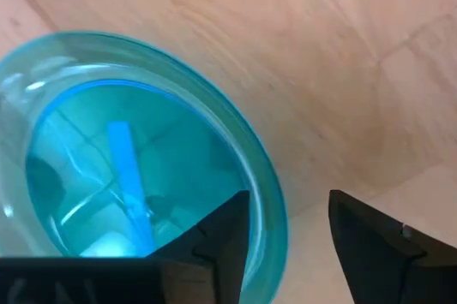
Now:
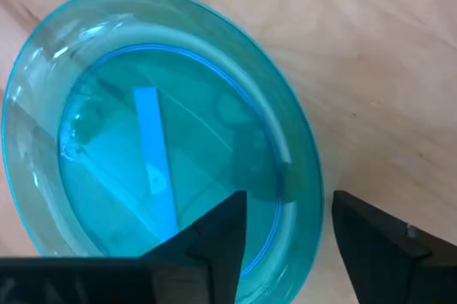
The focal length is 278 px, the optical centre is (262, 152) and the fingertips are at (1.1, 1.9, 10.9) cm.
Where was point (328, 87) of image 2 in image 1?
[254, 55]
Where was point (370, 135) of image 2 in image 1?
[282, 109]
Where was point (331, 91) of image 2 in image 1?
[256, 60]
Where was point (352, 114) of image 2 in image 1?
[270, 85]
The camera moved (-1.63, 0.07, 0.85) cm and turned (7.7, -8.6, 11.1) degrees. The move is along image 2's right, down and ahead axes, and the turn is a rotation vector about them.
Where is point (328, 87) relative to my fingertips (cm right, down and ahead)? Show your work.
In image 1: (254, 55)
Lens distortion: small
Without the rotation = (254, 55) rotated by (-7.7, 8.6, -11.1) degrees = (281, 94)
Shift in x = 281 - 328 = -47 px
Pixels from centre = 281 - 262 = 19 px
Depth = (focal length × move right - pixels from centre × move ahead) / shift = (278 × (-1.63) - 19 × 0.85) / (-47) = (-453.14 - 16.15) / (-47) = -469.29 / (-47) = 10.0 cm
Right of the camera = (x - centre x) × depth / focal length = (328 - 262) × 10.0 / 278 = 2.4 cm
Down from the camera = (y - centre y) × depth / focal length = (87 - 152) × 10.0 / 278 = -2.3 cm
Offset = (right, down, depth) - fingertips = (2.4, -2.3, 10.0) - (1.1, 1.9, 10.9) = (1.3, -4.2, -0.9) cm
If I closed now, would that point be between the fingertips? no
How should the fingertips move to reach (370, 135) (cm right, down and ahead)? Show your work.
In image 1: (282, 109)
Lens distortion: small
Without the rotation = (282, 109) rotated by (-7.7, 8.6, -11.1) degrees = (319, 139)
Shift in x = 319 - 370 = -51 px
Pixels from centre = 319 - 262 = 57 px
Depth = (focal length × move right - pixels from centre × move ahead) / shift = (278 × (-1.63) - 57 × 0.85) / (-51) = (-453.14 - 48.45) / (-51) = -501.59 / (-51) = 9.8 cm
Right of the camera = (x - centre x) × depth / focal length = (370 - 262) × 9.8 / 278 = 3.8 cm
Down from the camera = (y - centre y) × depth / focal length = (135 - 152) × 9.8 / 278 = -0.6 cm
Offset = (right, down, depth) - fingertips = (3.8, -0.6, 9.8) - (1.1, 1.9, 10.9) = (2.7, -2.5, -1.1) cm
If I closed now, would that point be between the fingertips? no
